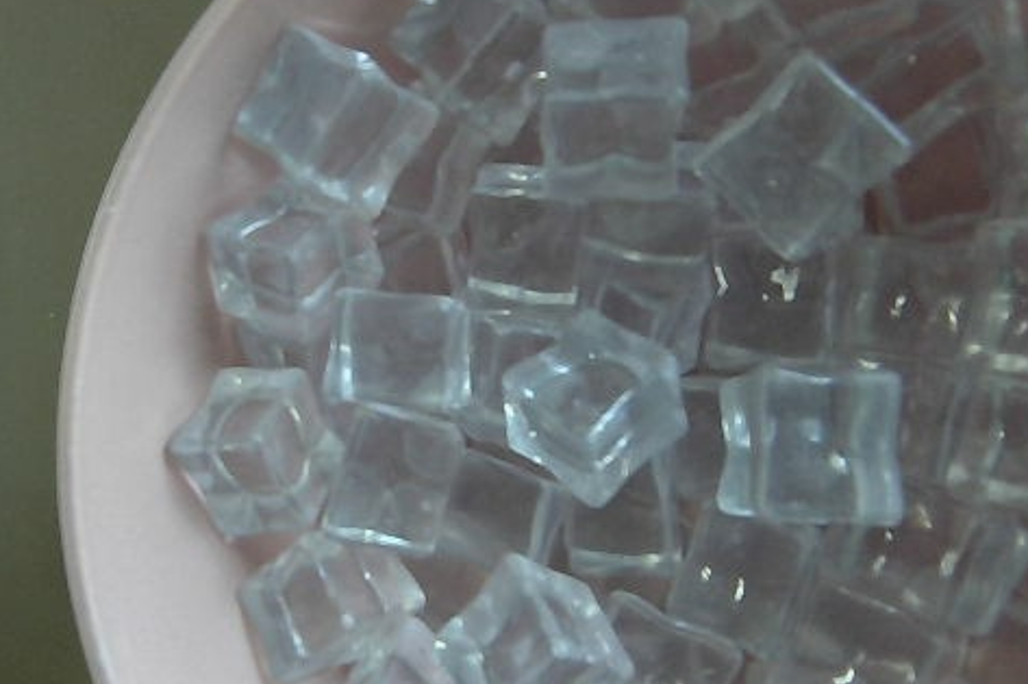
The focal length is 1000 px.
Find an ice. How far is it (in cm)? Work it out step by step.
Position in the image: (259, 450)
Edge pixels: (216, 374), (295, 531)
Size in the image = √((295 − 216)² + (531 − 374)²) = 176 px
Physical size ≈ 3.3 cm
Depth = focal length × physical size / size in the image = 1000 × 3.3 / 176 = 18.8 cm
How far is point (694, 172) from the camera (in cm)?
17.4
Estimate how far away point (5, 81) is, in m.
0.28
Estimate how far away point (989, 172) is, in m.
0.16
